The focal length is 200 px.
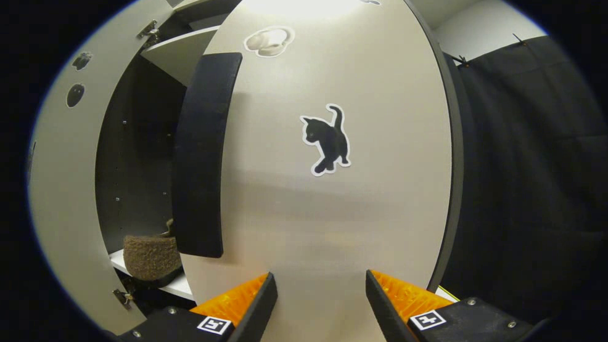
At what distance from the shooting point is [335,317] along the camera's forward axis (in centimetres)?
13.8

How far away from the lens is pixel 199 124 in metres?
0.096

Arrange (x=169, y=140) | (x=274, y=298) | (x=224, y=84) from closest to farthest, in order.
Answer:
(x=224, y=84), (x=274, y=298), (x=169, y=140)

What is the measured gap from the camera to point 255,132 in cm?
13.4

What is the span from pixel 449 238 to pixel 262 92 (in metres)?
0.237

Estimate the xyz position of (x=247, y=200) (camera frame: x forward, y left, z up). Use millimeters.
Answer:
(132, 40, -23)

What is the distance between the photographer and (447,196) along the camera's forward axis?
15.3 cm

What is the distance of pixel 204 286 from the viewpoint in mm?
127

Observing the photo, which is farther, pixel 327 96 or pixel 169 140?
pixel 169 140

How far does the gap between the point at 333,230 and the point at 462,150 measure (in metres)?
0.167

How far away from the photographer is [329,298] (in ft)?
0.453

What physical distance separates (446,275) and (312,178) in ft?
2.811

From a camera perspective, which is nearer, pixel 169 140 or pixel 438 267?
pixel 438 267

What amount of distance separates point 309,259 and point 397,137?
0.436 ft

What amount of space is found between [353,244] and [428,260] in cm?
9.4

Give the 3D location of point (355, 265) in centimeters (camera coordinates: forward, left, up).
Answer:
(14.1, -4.2, -8.9)

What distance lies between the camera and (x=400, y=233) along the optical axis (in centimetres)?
14.5

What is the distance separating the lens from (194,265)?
12.6 centimetres

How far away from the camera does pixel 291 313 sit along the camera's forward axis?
13.5 cm

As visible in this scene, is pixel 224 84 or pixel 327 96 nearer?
pixel 224 84

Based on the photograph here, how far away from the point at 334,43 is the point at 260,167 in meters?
0.144

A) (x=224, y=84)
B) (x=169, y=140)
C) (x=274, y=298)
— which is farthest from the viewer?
(x=169, y=140)

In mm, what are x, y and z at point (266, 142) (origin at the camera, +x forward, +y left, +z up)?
(135, 26, 23)
